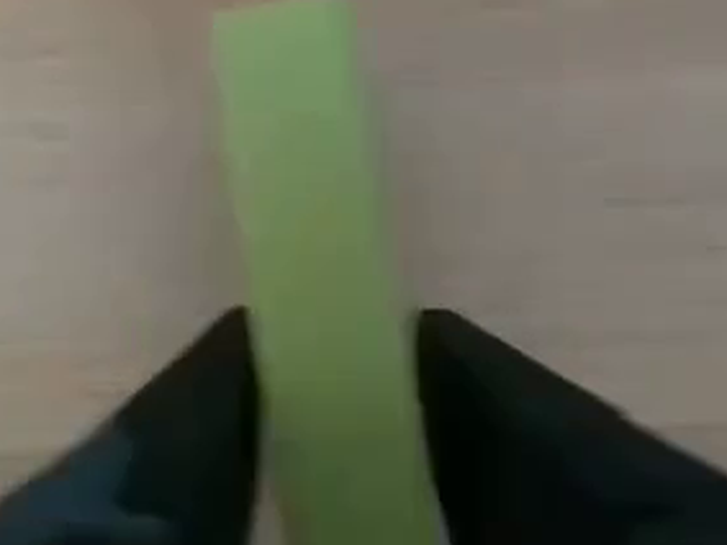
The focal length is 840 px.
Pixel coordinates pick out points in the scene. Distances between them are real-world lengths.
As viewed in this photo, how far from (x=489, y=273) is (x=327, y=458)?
0.039m

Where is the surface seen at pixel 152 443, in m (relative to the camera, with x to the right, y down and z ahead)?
(-0.017, 0.014, 0.067)

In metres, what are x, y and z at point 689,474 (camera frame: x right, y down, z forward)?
(0.025, 0.015, 0.068)

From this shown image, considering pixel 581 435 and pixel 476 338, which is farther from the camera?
pixel 476 338

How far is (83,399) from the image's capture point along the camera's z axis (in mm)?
109

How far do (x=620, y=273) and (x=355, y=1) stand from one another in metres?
0.051

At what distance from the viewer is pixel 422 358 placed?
0.102 m

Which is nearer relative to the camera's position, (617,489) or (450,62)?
(617,489)

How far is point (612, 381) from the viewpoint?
0.378 ft

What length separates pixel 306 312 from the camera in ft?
0.278

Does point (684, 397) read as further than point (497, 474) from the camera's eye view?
Yes

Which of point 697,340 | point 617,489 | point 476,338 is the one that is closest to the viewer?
point 617,489

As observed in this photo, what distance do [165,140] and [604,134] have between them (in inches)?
2.32

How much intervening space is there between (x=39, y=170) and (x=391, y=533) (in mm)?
64

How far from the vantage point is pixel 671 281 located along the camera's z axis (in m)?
0.115

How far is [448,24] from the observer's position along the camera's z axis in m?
0.112

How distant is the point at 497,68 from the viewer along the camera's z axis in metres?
0.113

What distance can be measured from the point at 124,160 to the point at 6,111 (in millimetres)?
18

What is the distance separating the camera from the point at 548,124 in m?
0.113

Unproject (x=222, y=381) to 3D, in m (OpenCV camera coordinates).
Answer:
(-0.014, 0.010, 0.080)

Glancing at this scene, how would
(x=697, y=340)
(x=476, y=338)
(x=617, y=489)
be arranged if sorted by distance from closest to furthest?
1. (x=617, y=489)
2. (x=476, y=338)
3. (x=697, y=340)

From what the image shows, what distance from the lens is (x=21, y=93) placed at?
0.107 m
